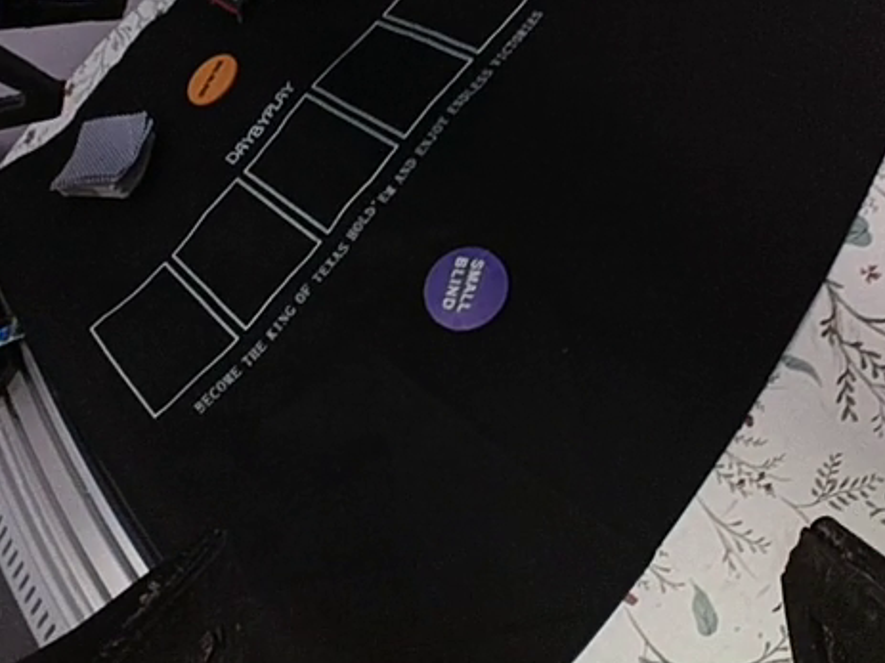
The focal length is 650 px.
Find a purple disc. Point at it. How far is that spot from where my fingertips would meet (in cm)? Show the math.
Where the fingertips would meet: pixel (517, 570), depth ~ 9.3 cm
Purple disc: pixel (469, 279), depth ~ 34.9 cm
Forward = object depth - fingertip depth = 34.9 - 9.3 = 25.6 cm
Right of the fingertips ~ -2.3 cm
Down from the fingertips ~ -3.0 cm
Total distance = sqrt(forward**2 + right**2 + down**2) = sqrt(25.6**2 + (-2.3)**2 + (-3.0)**2) = 25.9 cm
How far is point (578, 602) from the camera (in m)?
0.265
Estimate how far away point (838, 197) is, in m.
0.321
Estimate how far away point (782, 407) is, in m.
0.284
